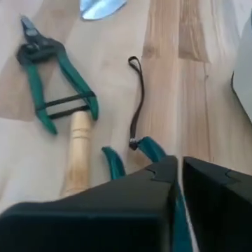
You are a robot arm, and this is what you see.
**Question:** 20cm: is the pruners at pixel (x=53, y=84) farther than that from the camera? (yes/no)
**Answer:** Yes.

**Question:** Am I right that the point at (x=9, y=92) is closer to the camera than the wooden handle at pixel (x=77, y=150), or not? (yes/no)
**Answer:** No.

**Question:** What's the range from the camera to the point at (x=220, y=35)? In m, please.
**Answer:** 0.295m.

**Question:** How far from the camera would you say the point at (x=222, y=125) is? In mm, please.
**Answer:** 223mm.

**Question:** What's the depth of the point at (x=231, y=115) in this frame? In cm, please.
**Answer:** 22.9cm.

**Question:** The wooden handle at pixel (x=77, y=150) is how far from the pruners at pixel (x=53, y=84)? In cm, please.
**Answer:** 8.2cm.

